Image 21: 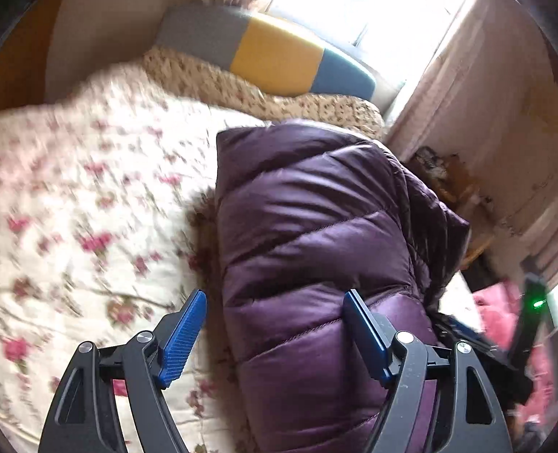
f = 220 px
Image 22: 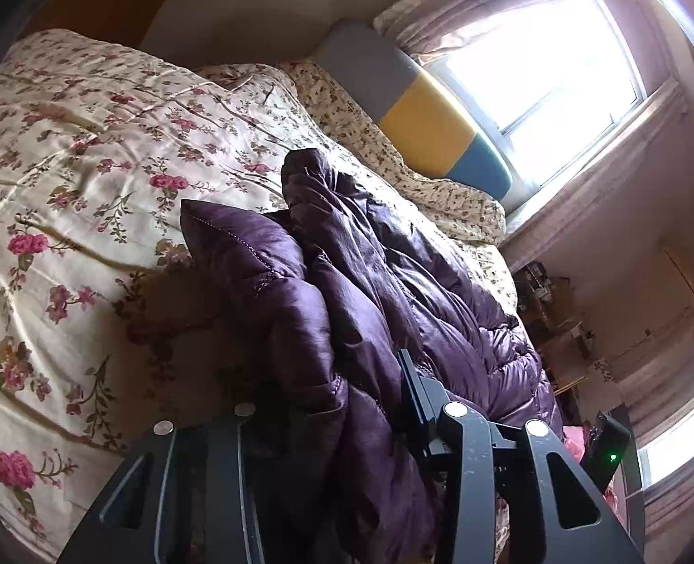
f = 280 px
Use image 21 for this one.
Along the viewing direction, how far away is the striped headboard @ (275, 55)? That's 75.7 cm.
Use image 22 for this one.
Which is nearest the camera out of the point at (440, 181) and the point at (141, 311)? That would be the point at (141, 311).
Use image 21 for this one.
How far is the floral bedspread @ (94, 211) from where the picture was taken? Depth: 15.9 cm.
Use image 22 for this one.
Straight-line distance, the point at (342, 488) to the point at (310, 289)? Looks like 6.9 cm.
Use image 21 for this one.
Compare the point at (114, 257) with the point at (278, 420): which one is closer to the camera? It's the point at (278, 420).
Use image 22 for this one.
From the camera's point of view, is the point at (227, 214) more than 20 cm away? No.
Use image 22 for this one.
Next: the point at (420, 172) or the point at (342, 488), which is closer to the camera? The point at (342, 488), it seems.
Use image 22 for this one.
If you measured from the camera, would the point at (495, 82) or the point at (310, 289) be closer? The closer one is the point at (310, 289).
